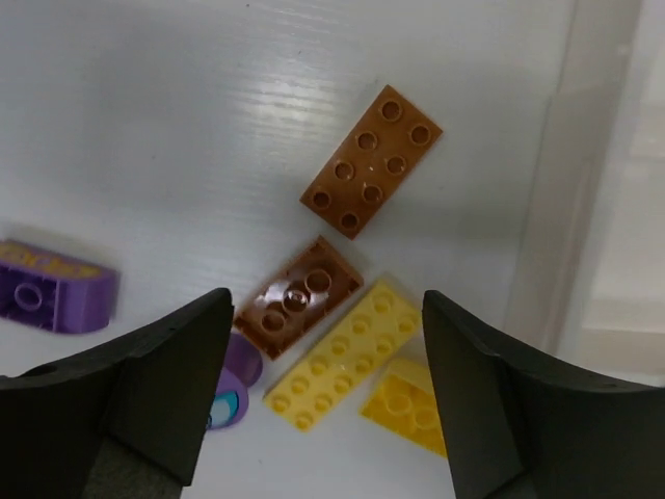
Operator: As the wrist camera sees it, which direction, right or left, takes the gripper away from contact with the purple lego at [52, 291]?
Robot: Right
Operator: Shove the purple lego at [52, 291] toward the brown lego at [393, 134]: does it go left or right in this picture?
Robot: Right
